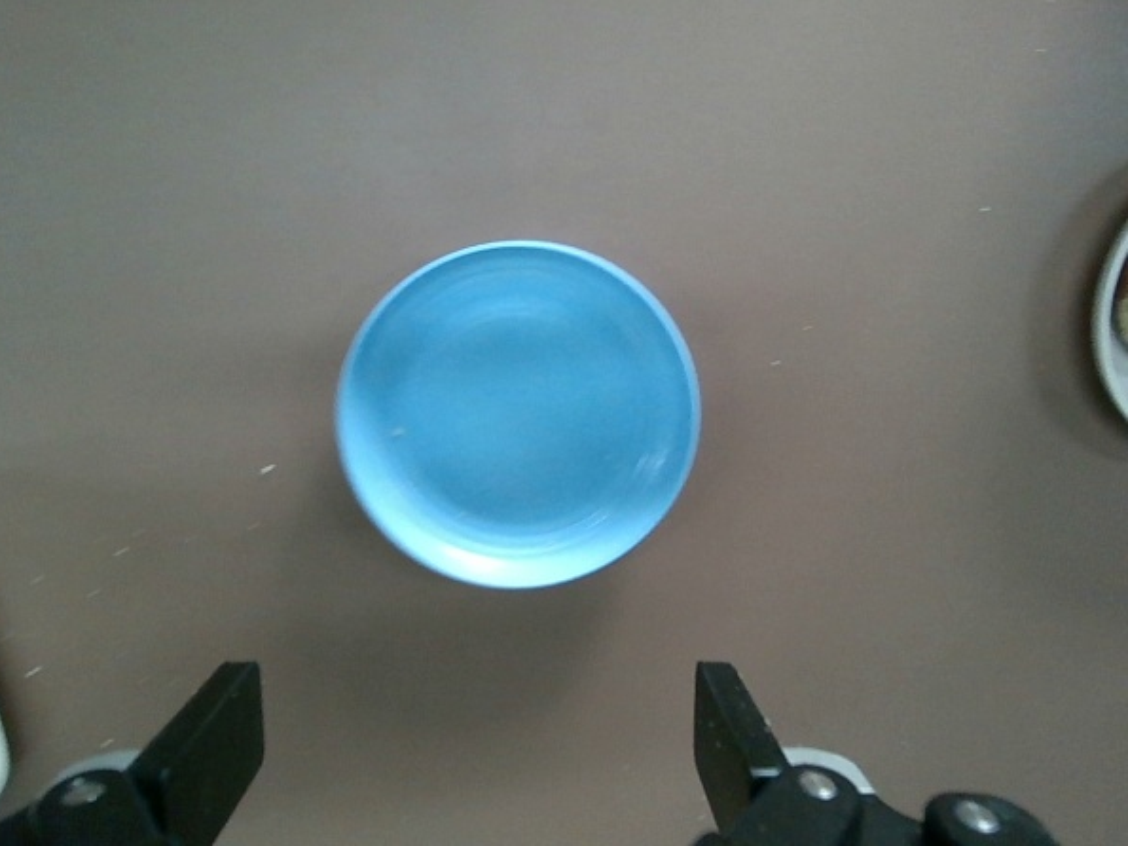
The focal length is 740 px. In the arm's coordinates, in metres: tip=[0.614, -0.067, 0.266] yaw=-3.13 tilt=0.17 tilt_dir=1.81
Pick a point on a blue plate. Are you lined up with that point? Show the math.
Blue plate: at (518, 414)
Where the gripper would land: (490, 389)
Offset right in the picture ~ 0.015 m
Offset up in the picture ~ -0.015 m
Picture right, in the arm's axes = (cos(yaw), sin(yaw)) = (cos(-3.13), sin(-3.13)) = (-1.000, -0.012)
Picture up, in the arm's axes = (-sin(yaw), cos(yaw)) = (0.012, -1.000)
Move = offset right * picture right + offset up * picture up = 0.015 * (-1.000, -0.012) + (-0.015) * (0.012, -1.000) = (-0.015, 0.015) m
Goal = tip + move = (0.614, -0.067) + (-0.015, 0.015) = (0.599, -0.052) m
Length of the move = sqrt((-0.015)**2 + 0.015**2) = 0.021 m
Lined up (within 0.02 m)? 0.021 >= 0.02, so no
